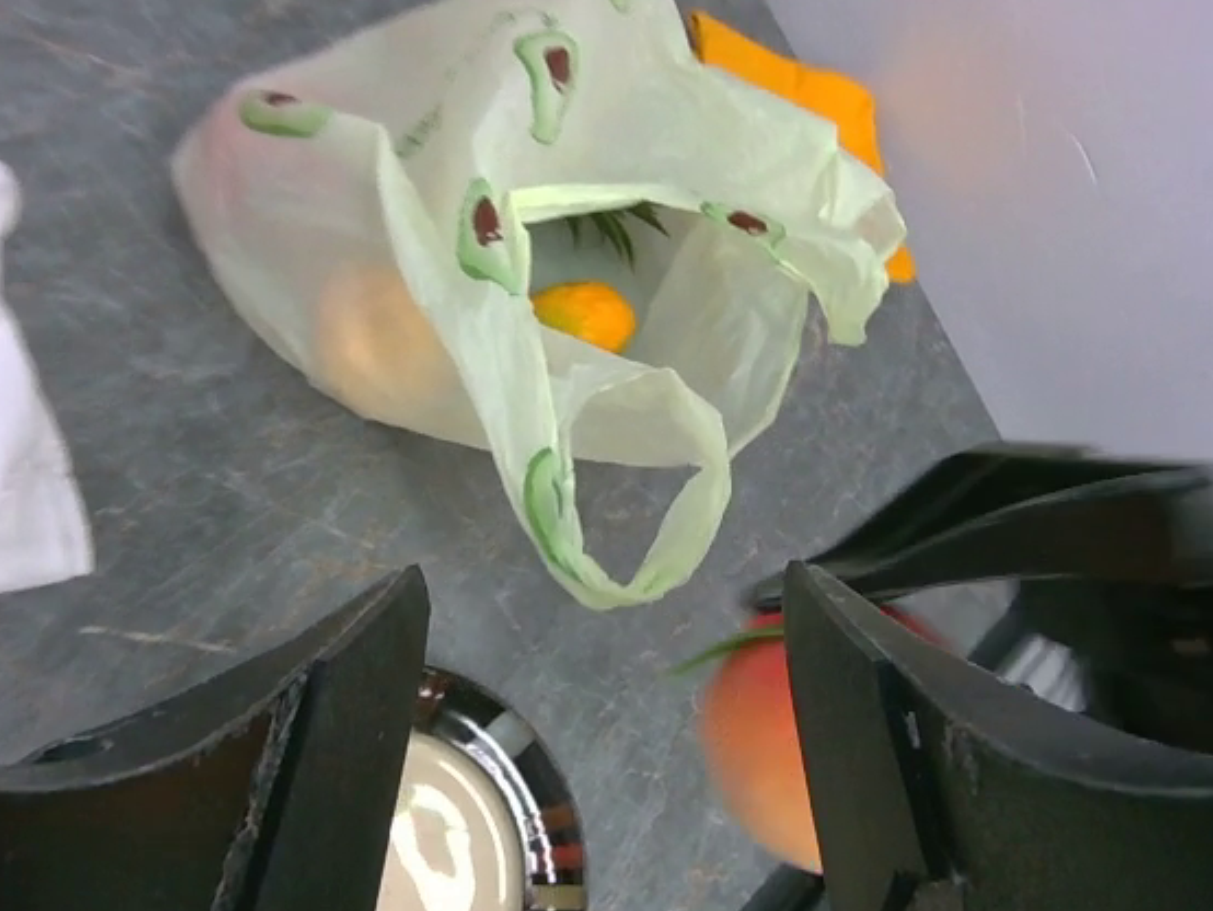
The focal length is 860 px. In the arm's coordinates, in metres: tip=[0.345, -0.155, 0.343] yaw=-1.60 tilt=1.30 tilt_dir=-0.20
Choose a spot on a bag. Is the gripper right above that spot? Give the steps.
Bag: pixel (373, 189)
Spot straight below the gripper: (268, 731)
Gap right in the image ~ -0.007 m, after correcting for the viewing angle (in raw pixels, the point is right of the landing spot)
Gap up in the image ~ 0.227 m
Image right, in the arm's axes = (cos(yaw), sin(yaw)) = (cos(-1.60), sin(-1.60)) = (-0.029, -1.000)
Image up, in the arm's axes = (-sin(yaw), cos(yaw)) = (1.000, -0.029)
Move = gap right * image right + gap up * image up = -0.007 * (-0.029, -1.000) + 0.227 * (1.000, -0.029) = (0.227, 0.000) m
Target = tip + move = (0.345, -0.155) + (0.227, 0.000) = (0.572, -0.155) m
Distance to move = sqrt(0.227**2 + 0.000**2) = 0.227 m
Lined up (within 0.02 m)? 0.227 >= 0.02, so no
